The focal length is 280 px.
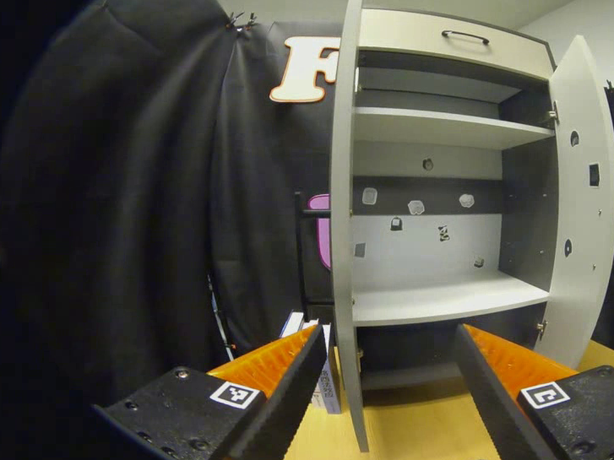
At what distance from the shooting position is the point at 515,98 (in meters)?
0.50

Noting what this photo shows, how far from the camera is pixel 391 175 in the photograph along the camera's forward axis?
68.3cm

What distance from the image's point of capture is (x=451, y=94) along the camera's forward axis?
607mm

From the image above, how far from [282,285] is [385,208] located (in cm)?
44.8

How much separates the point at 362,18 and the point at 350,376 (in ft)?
2.25

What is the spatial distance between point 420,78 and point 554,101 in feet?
1.13

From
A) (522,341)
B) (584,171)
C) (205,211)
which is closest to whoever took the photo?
(584,171)

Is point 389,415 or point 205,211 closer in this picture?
point 389,415

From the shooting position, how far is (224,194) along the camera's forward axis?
2.711 ft

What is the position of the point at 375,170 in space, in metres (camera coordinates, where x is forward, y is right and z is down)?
(0.687, 0.178, -0.183)

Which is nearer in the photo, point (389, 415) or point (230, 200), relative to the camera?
point (389, 415)

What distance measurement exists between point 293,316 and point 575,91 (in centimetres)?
90.0

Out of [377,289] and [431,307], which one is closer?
[431,307]

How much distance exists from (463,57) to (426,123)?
19.3 centimetres

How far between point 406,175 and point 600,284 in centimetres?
57.1

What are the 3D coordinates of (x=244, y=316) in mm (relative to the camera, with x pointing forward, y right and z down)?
(866, -229, 329)

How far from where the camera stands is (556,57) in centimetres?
35.6

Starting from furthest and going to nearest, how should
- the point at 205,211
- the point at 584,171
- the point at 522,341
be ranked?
the point at 205,211, the point at 522,341, the point at 584,171

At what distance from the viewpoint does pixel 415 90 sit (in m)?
0.63

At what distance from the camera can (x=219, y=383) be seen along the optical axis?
83mm

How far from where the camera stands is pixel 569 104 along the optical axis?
0.29 meters

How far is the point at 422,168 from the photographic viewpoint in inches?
26.29

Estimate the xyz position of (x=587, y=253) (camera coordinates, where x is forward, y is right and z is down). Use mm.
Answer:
(295, 505, 67)
